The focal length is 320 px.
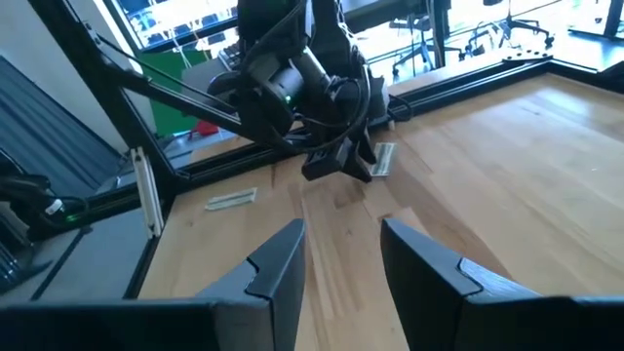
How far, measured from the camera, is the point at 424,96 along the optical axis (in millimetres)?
610

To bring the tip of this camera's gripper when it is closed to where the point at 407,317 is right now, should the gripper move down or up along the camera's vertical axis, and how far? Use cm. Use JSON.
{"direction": "down", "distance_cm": 1.9}

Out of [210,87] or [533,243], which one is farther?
[210,87]

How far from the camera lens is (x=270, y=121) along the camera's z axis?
32.5 cm

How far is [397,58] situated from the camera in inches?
128.22

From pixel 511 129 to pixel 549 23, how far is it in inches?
138.20

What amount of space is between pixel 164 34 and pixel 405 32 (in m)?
2.343

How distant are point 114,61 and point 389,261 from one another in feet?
1.705

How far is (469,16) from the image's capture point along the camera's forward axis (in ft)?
9.379

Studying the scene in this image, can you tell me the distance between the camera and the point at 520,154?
417mm

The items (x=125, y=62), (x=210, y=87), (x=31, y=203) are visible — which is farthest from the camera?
(x=210, y=87)

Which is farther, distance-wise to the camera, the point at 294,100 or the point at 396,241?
the point at 294,100

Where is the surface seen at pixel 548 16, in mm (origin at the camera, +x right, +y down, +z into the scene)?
(2244, -1556, 3053)

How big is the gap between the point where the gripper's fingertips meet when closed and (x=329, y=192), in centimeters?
35.6

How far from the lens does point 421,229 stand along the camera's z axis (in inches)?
14.14

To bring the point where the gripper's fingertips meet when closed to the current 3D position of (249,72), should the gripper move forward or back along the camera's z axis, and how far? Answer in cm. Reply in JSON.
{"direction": "forward", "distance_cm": 19.1}

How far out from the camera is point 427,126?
541 mm

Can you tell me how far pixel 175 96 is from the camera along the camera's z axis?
1.659 ft

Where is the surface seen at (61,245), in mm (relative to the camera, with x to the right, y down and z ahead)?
(-1772, 480, 2169)

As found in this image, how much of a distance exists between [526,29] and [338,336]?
361.9 centimetres

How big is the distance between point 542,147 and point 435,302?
445mm

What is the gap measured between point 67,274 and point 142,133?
1.893m

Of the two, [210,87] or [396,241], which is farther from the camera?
[210,87]

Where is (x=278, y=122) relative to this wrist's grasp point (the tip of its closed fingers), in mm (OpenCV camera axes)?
(-51, -73, 215)

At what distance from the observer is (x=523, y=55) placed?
618 mm

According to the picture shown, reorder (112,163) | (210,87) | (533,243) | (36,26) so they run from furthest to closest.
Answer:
1. (112,163)
2. (36,26)
3. (210,87)
4. (533,243)

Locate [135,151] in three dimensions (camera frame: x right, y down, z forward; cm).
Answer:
(-30.3, -4.0, 52.2)
